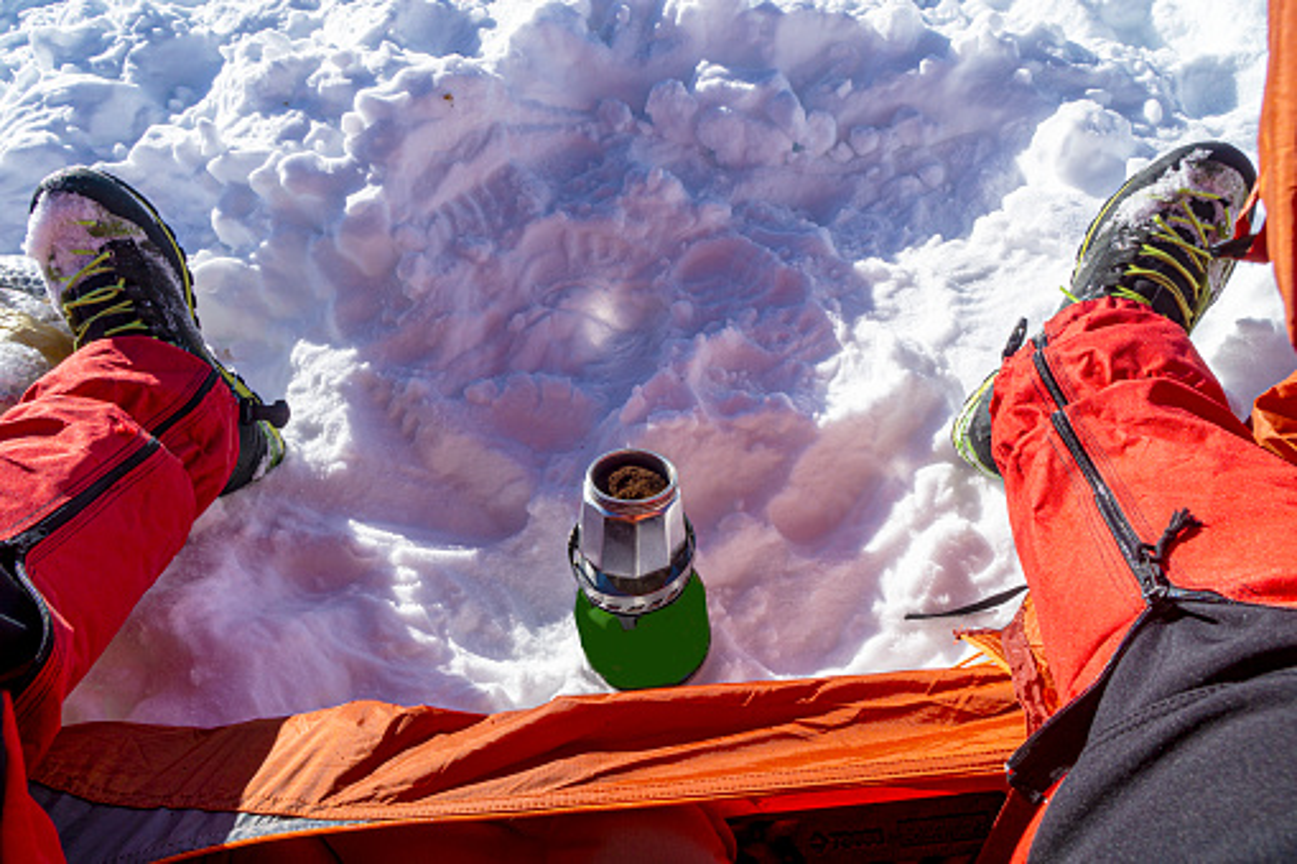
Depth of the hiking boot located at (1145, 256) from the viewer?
604 millimetres
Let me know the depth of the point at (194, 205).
772 millimetres
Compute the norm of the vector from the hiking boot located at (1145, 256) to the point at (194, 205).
741 millimetres
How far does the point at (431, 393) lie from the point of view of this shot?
625 millimetres
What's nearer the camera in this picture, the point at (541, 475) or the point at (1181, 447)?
the point at (1181, 447)
